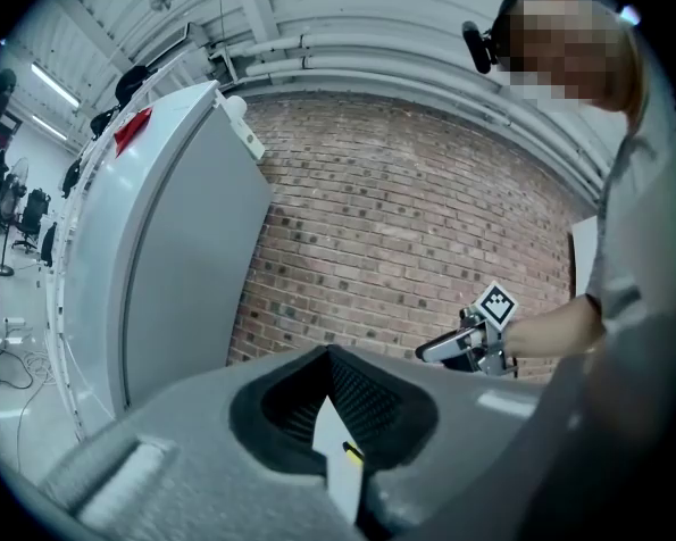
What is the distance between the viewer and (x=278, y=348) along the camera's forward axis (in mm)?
733

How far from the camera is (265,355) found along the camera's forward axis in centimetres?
73.0

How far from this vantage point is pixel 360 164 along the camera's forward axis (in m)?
0.830

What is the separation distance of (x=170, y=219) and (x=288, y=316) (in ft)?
1.932

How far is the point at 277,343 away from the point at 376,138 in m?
1.245

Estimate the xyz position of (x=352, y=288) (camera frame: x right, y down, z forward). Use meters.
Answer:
(0.066, 0.078, 0.754)

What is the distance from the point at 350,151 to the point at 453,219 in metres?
0.667

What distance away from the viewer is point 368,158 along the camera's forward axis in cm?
83.3

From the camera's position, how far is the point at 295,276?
771 millimetres

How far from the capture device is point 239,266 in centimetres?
63.6

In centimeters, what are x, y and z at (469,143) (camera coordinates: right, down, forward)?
(90.8, -84.8, 83.8)

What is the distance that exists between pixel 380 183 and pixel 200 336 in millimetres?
1027

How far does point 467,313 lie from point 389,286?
456 mm

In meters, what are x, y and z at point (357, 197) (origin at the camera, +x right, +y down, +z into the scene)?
(0.098, -0.363, 0.806)

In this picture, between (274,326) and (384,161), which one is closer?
(274,326)

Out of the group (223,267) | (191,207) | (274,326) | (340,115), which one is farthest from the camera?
(340,115)

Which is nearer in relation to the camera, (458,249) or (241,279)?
(241,279)

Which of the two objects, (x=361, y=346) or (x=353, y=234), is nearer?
(x=361, y=346)

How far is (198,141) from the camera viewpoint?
28.0 centimetres

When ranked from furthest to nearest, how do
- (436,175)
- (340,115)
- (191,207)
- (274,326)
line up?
(340,115) > (436,175) > (274,326) > (191,207)

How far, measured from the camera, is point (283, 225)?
80.4 cm

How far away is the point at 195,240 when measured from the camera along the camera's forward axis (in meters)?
0.385

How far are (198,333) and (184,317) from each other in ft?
0.327
